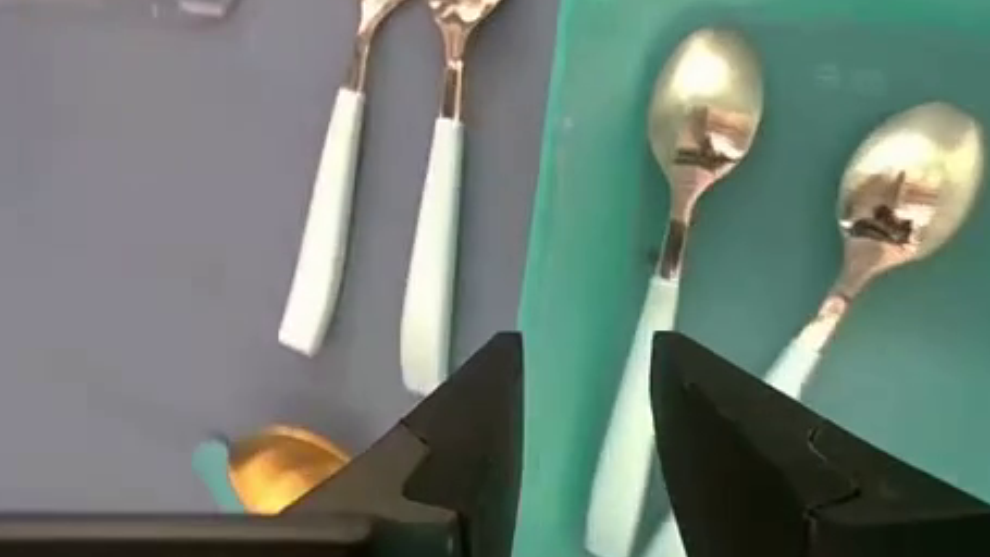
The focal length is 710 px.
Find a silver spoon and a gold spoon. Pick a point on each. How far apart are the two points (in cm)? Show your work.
Silver spoon: at (706, 98), depth ≈ 18.6 cm
Gold spoon: at (914, 175), depth ≈ 17.2 cm
Difference in the image plane ≈ 5.3 cm
Depth difference = 18.6 - 17.2 = 1.4 cm
Total distance = sqrt(difference in the image plane^2 + depth difference^2) = sqrt(5.3^2 + 1.4^2) = 5.5 cm
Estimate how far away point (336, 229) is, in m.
0.230
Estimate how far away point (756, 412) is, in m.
0.077
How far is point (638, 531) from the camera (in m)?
0.210
